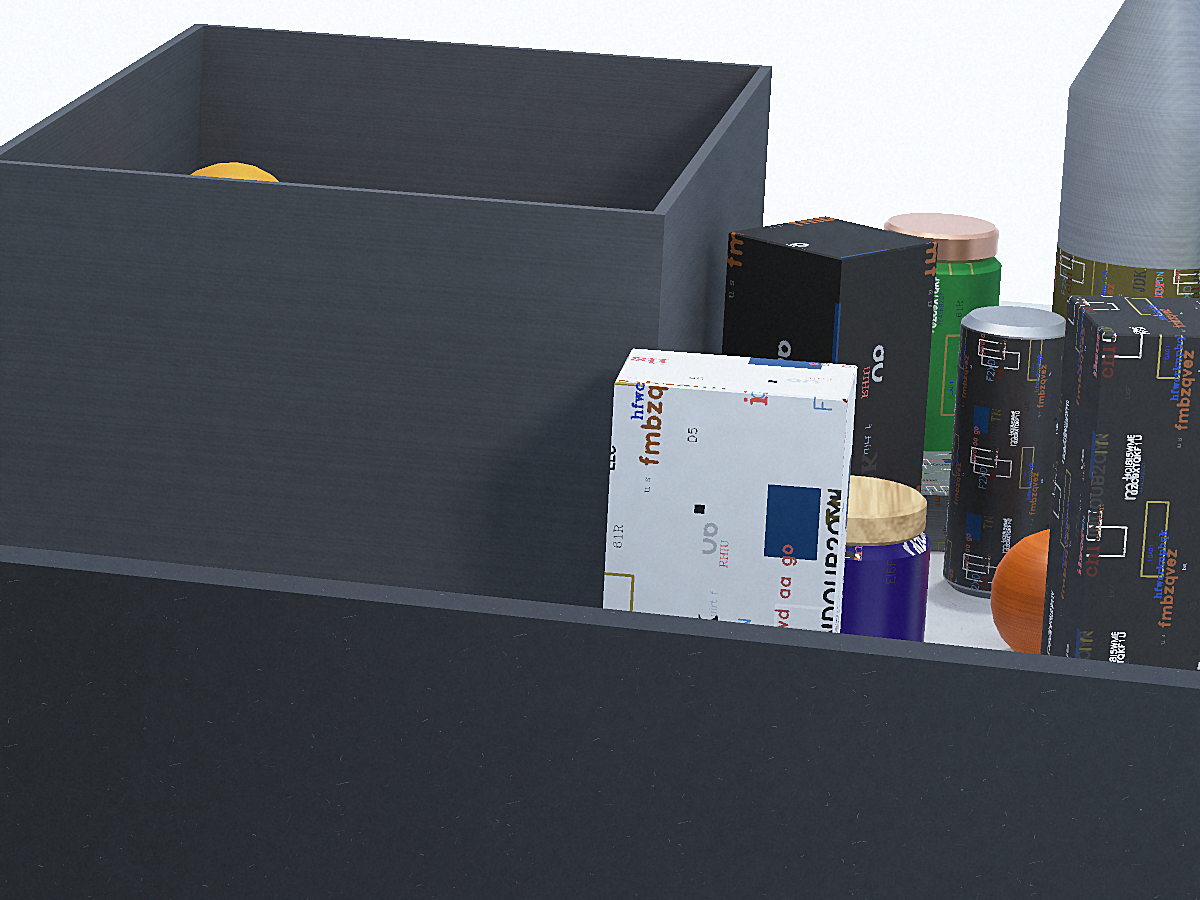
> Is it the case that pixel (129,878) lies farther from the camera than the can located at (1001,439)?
no
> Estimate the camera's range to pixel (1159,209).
approx. 2.17 meters
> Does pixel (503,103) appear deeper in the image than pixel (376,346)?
yes
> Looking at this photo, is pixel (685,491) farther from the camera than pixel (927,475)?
no
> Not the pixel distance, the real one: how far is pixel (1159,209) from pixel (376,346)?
approx. 0.43 meters
